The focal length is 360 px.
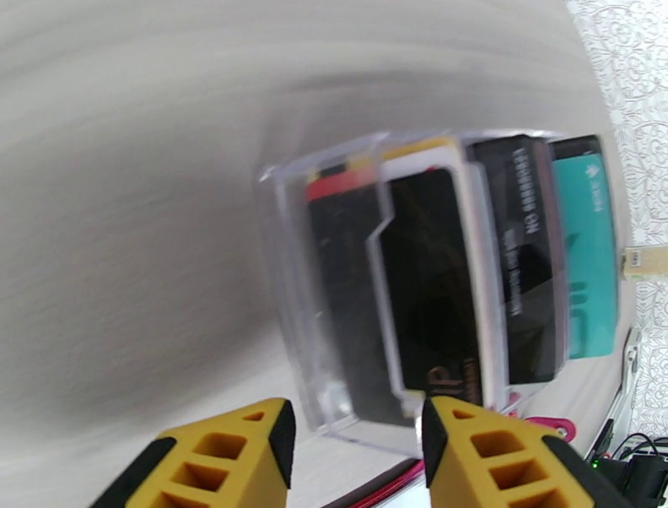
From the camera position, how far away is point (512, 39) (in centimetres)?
24.3

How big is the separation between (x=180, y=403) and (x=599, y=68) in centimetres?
68.1

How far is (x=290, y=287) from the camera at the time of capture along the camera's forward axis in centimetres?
12.6

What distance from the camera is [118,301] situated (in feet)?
0.309

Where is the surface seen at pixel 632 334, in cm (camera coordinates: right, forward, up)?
(48.2, 39.6, -13.3)

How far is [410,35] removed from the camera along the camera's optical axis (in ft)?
0.549

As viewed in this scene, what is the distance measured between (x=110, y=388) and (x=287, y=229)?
0.278 feet

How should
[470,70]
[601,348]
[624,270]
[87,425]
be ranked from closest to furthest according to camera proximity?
[87,425]
[601,348]
[470,70]
[624,270]

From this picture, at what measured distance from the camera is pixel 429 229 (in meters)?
0.098

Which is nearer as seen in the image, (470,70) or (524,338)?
(524,338)

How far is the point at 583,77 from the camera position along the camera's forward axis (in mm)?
374

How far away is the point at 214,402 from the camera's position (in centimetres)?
10.8

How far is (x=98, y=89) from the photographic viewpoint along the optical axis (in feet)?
0.293

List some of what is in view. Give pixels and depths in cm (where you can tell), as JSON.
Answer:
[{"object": "clear rack", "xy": [281, 251]}, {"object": "credit cards", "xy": [437, 284], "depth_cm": 9.9}]

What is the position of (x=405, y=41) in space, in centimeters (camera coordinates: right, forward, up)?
(3.8, 16.5, 11.6)

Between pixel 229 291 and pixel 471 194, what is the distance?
81 millimetres

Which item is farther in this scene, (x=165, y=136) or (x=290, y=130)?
(x=290, y=130)

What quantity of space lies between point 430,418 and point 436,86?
0.167 metres
